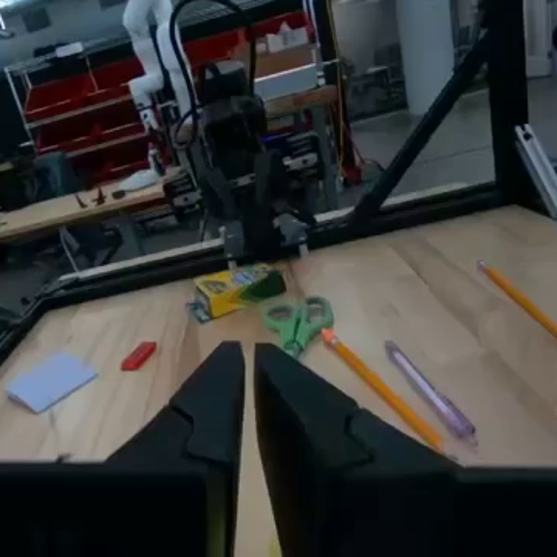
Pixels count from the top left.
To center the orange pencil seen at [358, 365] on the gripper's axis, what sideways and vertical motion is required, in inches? right 5 in, then down 6 in
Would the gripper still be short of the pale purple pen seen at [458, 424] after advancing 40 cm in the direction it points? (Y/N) N
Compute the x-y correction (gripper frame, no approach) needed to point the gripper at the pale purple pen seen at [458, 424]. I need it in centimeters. right 16 cm, then down 15 cm
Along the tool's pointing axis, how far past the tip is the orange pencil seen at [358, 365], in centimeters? around 29 cm
